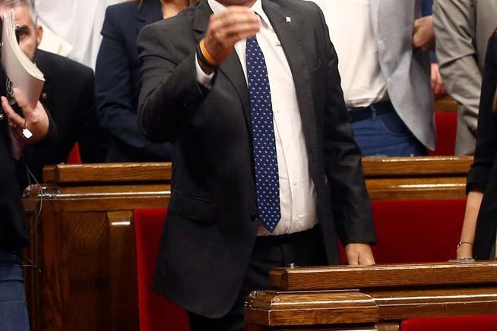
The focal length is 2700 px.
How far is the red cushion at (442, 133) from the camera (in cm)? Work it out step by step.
Edge pixels: (445, 111), (442, 156)
Real span: about 15.9 cm
Span in the image = sqrt((445 - 442)^2 + (156 - 111)^2) = 45 px
Depth = focal length * real span / span in the image = 2700 * 15.9 / 45 = 954.0 cm
